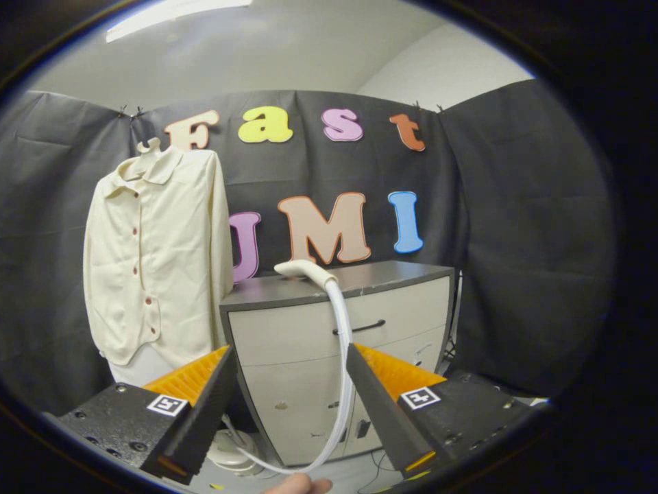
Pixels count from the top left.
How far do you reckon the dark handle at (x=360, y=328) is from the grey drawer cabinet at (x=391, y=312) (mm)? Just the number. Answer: 81
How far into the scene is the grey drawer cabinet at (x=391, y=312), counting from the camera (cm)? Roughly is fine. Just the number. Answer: 45
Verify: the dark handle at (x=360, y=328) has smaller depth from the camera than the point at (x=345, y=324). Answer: no
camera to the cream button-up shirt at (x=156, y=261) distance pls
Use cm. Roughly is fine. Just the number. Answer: 37
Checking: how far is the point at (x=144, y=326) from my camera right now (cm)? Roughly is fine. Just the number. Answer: 33
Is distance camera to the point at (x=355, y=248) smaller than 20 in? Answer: no
